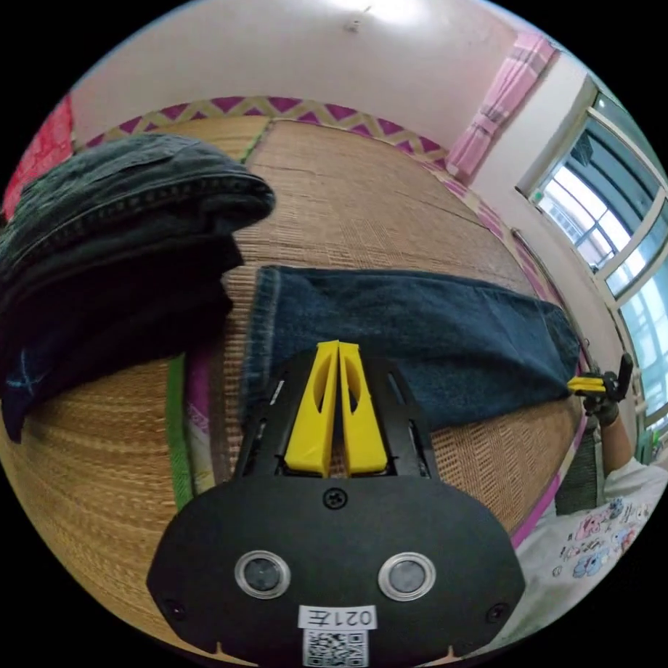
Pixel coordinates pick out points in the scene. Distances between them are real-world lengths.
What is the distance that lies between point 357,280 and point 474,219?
35.69 inches

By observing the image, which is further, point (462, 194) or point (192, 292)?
point (462, 194)

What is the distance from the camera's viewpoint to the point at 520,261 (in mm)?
757

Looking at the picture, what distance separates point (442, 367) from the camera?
0.802 feet

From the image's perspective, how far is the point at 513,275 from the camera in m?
0.56

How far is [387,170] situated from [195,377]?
0.97 meters

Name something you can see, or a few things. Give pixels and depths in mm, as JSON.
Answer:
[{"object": "dark blue jeans", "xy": [426, 336], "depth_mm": 256}]

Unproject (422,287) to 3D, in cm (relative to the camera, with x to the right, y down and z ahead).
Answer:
(14.2, -7.7, 31.0)

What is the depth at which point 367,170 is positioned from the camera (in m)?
0.61

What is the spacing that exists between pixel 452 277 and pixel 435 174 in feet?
4.32

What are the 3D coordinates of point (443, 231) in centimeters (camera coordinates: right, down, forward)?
(31.0, -29.6, 49.9)

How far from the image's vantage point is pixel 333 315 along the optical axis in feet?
0.78

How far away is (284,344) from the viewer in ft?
0.66

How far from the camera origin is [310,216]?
0.35 m

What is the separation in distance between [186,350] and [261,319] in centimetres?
8.5

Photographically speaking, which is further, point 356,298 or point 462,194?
point 462,194

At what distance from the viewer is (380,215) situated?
0.42 meters
